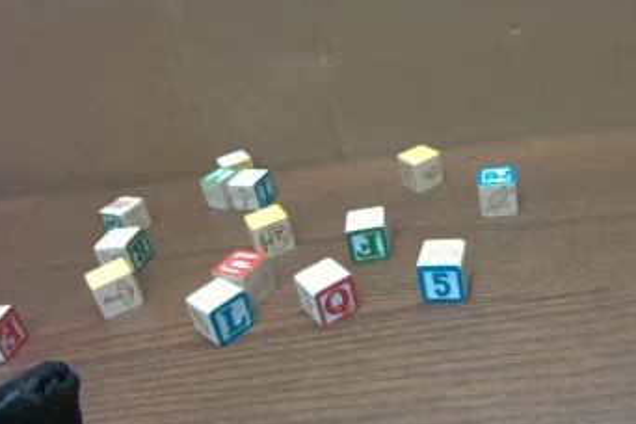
Is the blue-marked cube at <445, 272> lost if only the left half of the frame is kept?
Answer:
Yes.
In which direction, leftward or rightward from the camera, would a sideways sweep of the yellow-faced cube at <266, 222> bring it into contact with the blue-marked cube at <445, 272>?
Answer:
Rightward.
